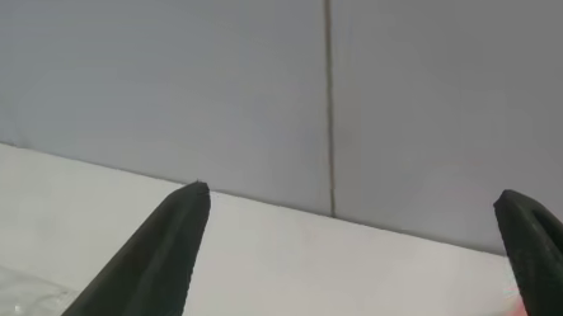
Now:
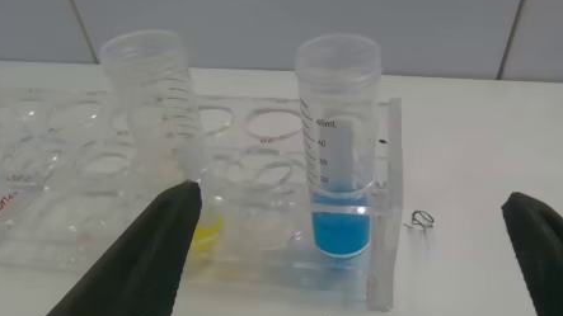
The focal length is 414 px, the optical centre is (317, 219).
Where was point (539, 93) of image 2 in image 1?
[353, 237]
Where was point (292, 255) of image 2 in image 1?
out of view
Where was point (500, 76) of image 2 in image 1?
[333, 213]
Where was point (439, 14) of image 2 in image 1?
[263, 158]
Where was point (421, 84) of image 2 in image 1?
[255, 212]
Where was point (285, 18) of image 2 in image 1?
[148, 143]
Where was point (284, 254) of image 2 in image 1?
out of view
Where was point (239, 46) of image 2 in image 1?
[122, 157]
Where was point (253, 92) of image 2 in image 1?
[118, 203]
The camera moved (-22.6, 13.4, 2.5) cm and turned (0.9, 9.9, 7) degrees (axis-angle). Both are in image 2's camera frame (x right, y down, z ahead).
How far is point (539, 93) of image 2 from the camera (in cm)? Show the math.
Same point in image 1: (353, 237)
Lens distortion: small
With the camera's turn undone = (353, 237) rotated by (-0.9, -9.9, -7) degrees = (284, 243)
Shift in x = 284 − 539 = -255 px
Pixels from centre = 284 − 317 = -33 px
Depth = (focal length × move right − pixels from centre × move ahead) ÷ shift = (414 × (-22.6) − (-33) × 2.5) ÷ (-255) = (-9356.4 − (-82.5)) ÷ (-255) = -9273.9 ÷ (-255) = 36.4 cm
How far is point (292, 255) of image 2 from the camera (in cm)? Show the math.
Same point in image 1: out of view, so can't triangulate
Depth by eye ≈ 22.4 cm
